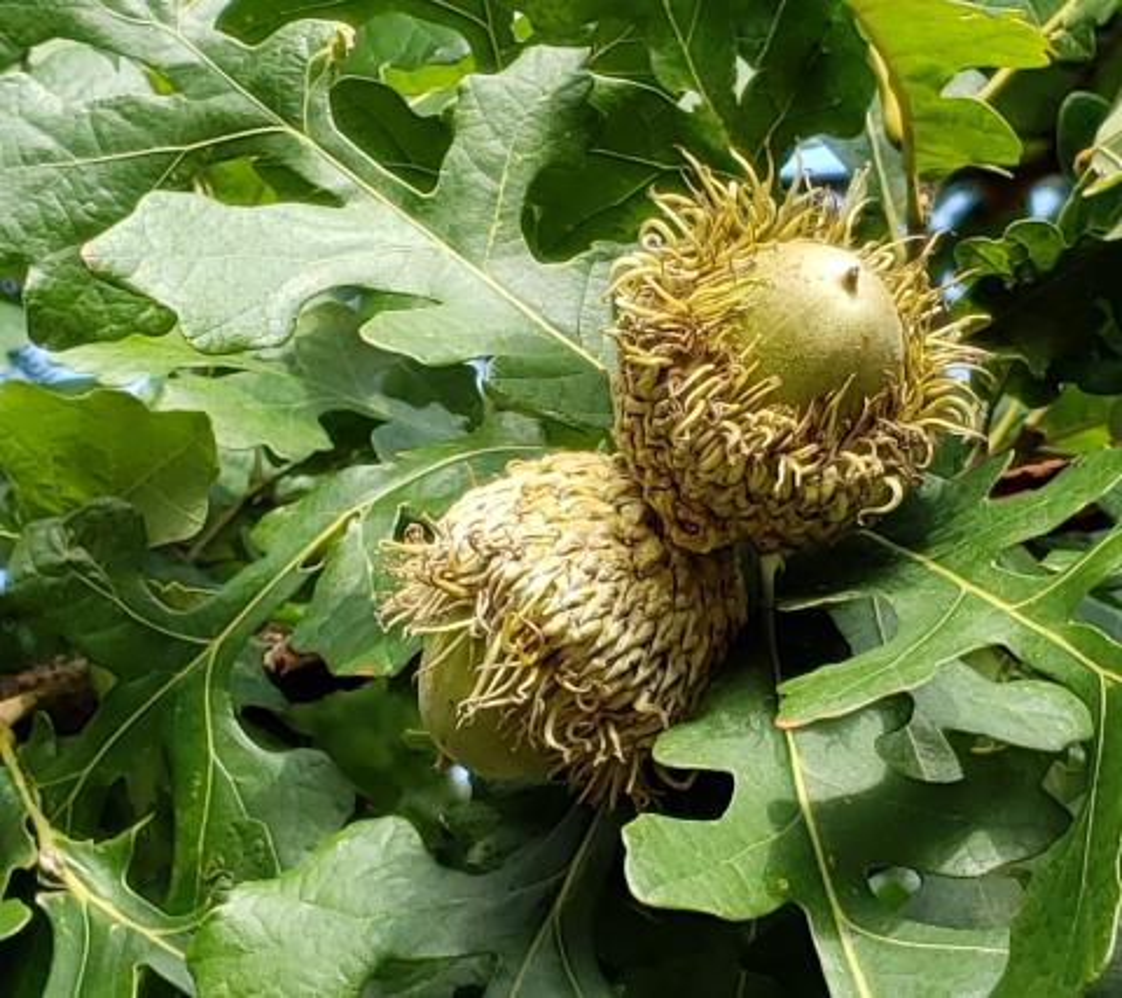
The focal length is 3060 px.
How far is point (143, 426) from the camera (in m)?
0.436
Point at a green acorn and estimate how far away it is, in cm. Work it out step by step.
Pixel: (562, 625)
Opposite edges: (449, 513), (660, 728)
Span in the image = √((660 - 449)² + (728 - 513)²) = 301 px
Real span ≈ 3.6 cm
Depth = focal length · real span / span in the image = 3060 · 3.6 / 301 = 36.6 cm
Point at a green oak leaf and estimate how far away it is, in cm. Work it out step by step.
Pixel: (384, 237)
Opposite edges: (99, 269), (599, 255)
Span in the image = √((599 - 99)² + (269 - 255)²) = 500 px
Real span ≈ 6.6 cm
Depth = focal length · real span / span in the image = 3060 · 6.6 / 500 = 40.4 cm
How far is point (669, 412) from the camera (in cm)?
35.7
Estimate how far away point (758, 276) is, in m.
0.357
